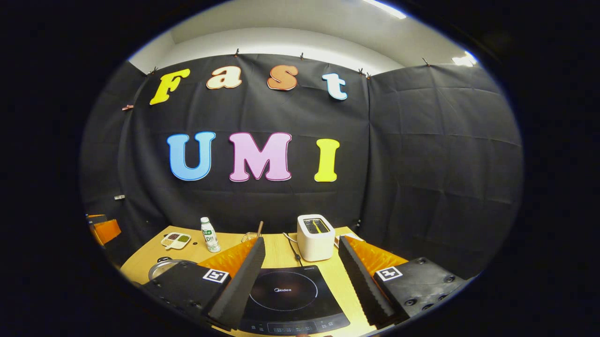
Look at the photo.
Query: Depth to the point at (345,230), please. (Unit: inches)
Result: 31.2 inches
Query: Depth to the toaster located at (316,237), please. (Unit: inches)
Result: 19.6 inches
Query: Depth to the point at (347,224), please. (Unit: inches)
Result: 42.4 inches
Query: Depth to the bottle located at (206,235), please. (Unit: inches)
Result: 20.2 inches
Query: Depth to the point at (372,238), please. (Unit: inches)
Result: 38.1 inches
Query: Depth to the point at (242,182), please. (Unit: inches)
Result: 33.4 inches
